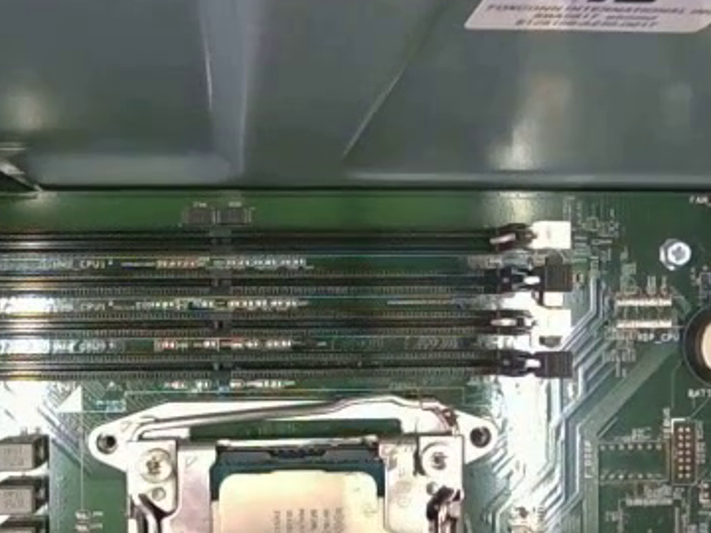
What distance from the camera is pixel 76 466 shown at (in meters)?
0.19

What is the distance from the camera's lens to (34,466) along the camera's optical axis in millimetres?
183

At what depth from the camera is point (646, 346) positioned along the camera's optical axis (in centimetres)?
21.3

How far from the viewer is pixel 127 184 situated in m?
0.20

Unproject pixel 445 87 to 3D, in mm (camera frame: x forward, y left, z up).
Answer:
(128, -14, 28)

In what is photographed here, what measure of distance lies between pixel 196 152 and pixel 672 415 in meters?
0.14

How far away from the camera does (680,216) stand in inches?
8.52

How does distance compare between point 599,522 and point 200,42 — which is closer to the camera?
point 200,42

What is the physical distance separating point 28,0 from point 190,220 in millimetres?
103

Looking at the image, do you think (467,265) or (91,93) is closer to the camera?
(91,93)

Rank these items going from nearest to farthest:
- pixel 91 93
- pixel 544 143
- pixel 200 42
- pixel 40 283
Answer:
pixel 200 42 → pixel 91 93 → pixel 544 143 → pixel 40 283

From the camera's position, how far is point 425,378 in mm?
202

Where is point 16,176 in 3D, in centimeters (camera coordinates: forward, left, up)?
(19.0, 8.5, 2.3)

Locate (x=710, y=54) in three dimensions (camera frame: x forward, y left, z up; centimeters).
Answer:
(11.6, -4.9, 2.9)

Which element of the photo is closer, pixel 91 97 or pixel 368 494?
pixel 91 97

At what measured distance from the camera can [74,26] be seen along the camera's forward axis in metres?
0.10

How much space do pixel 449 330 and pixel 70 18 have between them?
12.9 centimetres

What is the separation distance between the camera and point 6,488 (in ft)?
0.58

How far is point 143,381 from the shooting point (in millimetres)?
191

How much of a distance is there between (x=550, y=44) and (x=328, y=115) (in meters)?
0.04

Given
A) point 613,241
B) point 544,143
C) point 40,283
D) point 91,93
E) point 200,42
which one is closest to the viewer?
point 200,42

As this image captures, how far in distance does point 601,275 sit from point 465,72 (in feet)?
0.36

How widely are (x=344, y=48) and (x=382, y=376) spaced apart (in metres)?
0.11
